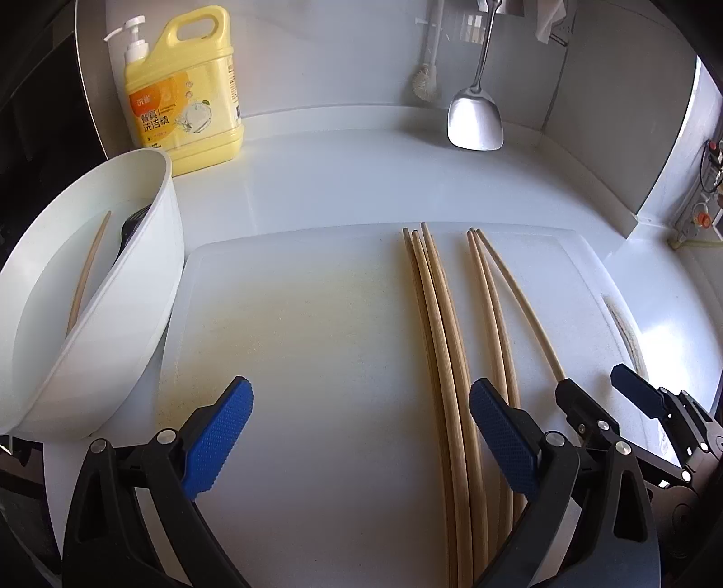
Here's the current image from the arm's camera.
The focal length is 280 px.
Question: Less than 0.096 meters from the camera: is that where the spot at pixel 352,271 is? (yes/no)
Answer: no

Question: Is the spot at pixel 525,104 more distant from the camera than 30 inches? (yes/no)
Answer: no

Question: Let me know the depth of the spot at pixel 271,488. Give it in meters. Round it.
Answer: 0.11 meters

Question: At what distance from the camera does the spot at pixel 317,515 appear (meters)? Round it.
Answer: 0.10 meters

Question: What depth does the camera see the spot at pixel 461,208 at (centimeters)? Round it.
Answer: 25 centimeters

